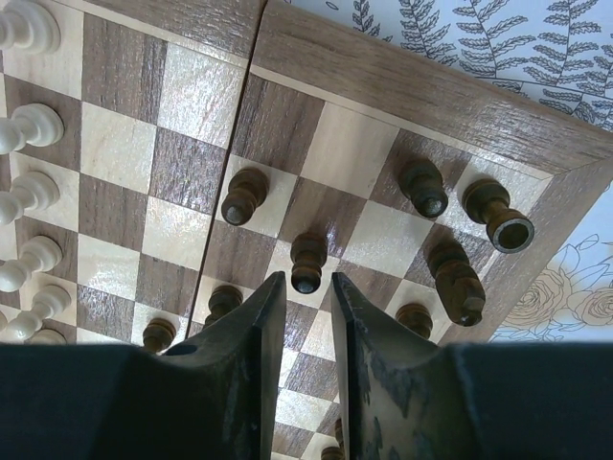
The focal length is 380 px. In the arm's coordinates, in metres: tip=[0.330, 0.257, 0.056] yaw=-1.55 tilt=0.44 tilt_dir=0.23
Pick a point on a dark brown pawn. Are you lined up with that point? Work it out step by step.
Dark brown pawn: pixel (247, 189)
Where the gripper would land: (305, 282)
Offset right in the image ≈ -0.022 m
Offset up in the image ≈ 0.036 m
Image right, in the arm's axes = (cos(yaw), sin(yaw)) = (cos(-1.55), sin(-1.55)) = (0.021, -1.000)
Image up, in the arm's axes = (-sin(yaw), cos(yaw)) = (1.000, 0.021)
Move = offset right × image right + offset up × image up = -0.022 × (0.021, -1.000) + 0.036 × (1.000, 0.021) = (0.036, 0.023) m
New position = tip + move = (0.330, 0.257) + (0.036, 0.023) = (0.366, 0.280) m
Length of the move = √(0.036² + 0.023²) = 0.043 m
Lined up (within 0.02 m)? 0.043 ≥ 0.02, so no
